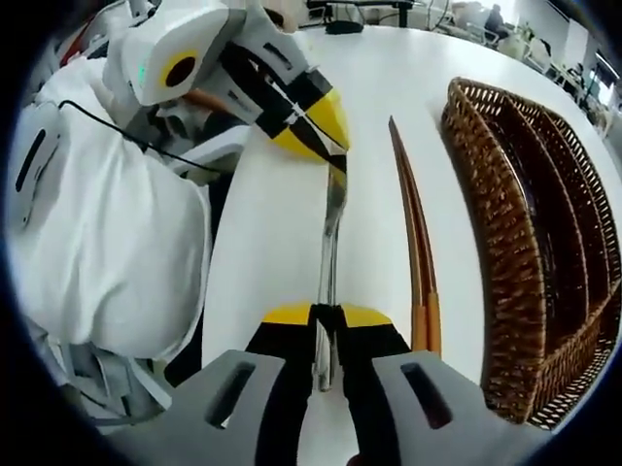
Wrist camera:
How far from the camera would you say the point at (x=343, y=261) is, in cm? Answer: Its depth is about 13.4cm.
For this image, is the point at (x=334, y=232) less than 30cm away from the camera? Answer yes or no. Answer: Yes
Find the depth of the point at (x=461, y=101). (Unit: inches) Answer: 5.1in or so.
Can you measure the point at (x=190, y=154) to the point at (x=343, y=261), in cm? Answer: Approximately 44.2cm.
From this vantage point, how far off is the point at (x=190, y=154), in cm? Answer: I'd say 38.6cm.
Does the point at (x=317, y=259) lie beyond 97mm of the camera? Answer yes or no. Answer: Yes
